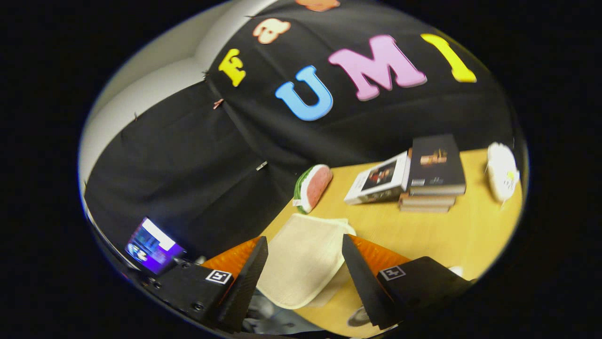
Which has the lower depth value, pixel <302, 189> or pixel <397, 165>? Reply in plain English. Answer: Of pixel <302, 189> and pixel <397, 165>, the camera is closer to pixel <397, 165>.
What is the distance between the camera and the watermelon-slice toy at <312, 187>? I need it in centimetres. Reply in plain English. Answer: From where the picture was taken, the watermelon-slice toy at <312, 187> is about 70.3 centimetres away.
does pixel <194, 149> sit closer to the lens than the lighter book at <378, 181> does Answer: no
